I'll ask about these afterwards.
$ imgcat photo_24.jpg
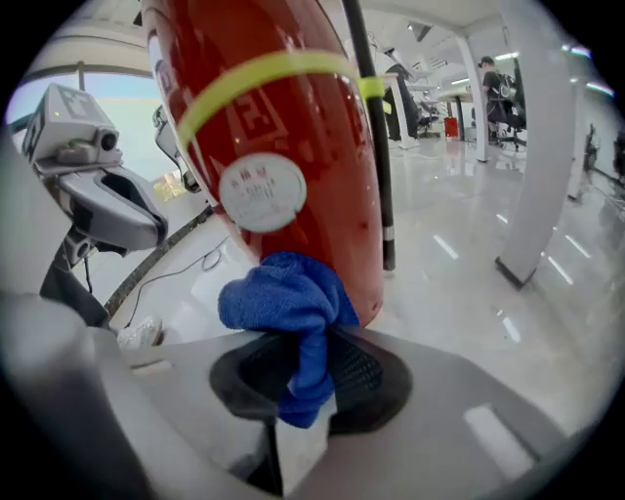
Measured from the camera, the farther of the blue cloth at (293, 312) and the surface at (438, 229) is the surface at (438, 229).
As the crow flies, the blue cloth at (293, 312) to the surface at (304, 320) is 0.3 inches.
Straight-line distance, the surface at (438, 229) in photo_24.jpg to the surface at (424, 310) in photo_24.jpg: 6.6 inches.
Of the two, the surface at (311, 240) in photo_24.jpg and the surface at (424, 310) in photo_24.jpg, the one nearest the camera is the surface at (311, 240) in photo_24.jpg.
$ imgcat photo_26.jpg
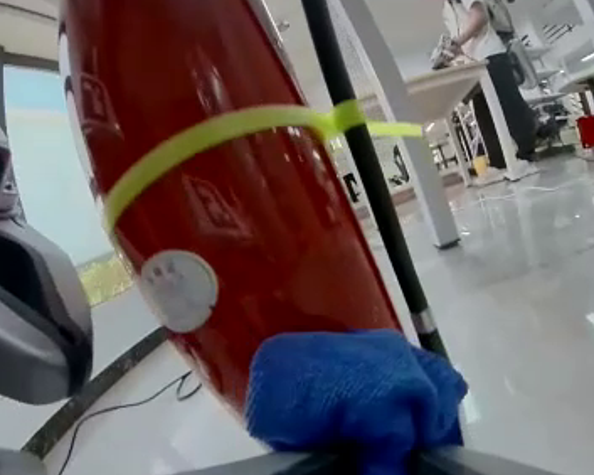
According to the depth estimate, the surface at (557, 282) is 7.2 inches from the camera.
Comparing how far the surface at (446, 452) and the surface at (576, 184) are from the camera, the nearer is the surface at (446, 452).
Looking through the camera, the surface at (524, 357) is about 4.9 inches away.
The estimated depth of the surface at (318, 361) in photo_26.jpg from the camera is 3.5 inches.
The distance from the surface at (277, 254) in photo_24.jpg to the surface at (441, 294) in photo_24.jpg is 7.2 inches.
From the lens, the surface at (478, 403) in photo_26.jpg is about 4.5 inches away.
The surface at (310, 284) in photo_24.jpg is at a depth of 3.7 inches.
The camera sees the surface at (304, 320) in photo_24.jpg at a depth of 3.4 inches.
